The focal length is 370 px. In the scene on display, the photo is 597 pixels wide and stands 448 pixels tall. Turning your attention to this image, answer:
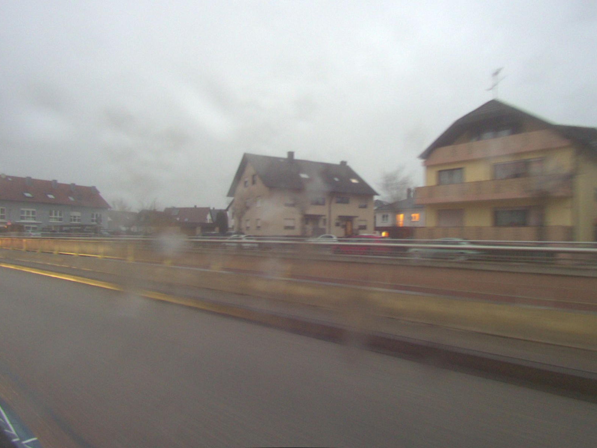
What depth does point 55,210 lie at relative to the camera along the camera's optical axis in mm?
66751

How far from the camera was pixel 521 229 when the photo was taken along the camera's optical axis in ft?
70.4

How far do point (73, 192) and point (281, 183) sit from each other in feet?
177

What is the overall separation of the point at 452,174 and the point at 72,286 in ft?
78.6

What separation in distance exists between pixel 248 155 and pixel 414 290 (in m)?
37.1

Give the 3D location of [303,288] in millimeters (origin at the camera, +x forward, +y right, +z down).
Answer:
(16924, 249, 2840)

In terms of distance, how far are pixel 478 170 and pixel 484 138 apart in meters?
2.62

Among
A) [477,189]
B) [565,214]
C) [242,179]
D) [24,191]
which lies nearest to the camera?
[565,214]

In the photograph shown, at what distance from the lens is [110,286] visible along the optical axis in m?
9.31

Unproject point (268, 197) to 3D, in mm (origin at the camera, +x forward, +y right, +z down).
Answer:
(42486, -3422, -2936)

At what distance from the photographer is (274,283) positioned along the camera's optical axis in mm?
18227

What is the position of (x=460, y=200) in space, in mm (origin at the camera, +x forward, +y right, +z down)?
(24084, 10454, -1483)

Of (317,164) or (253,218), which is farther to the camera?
(317,164)

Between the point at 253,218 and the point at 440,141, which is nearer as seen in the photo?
the point at 440,141

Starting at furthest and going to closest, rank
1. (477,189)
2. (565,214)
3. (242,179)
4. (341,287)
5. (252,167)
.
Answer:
1. (242,179)
2. (252,167)
3. (477,189)
4. (565,214)
5. (341,287)

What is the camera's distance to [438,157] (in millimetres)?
26412

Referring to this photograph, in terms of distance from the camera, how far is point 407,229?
173 ft

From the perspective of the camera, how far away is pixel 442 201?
2506 cm

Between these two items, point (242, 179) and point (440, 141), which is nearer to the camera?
point (440, 141)

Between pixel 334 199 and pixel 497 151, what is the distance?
24.8 metres

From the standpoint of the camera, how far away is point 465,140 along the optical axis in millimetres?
26421

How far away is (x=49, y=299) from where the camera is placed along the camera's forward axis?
8.24 m

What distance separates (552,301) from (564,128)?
14.1 metres
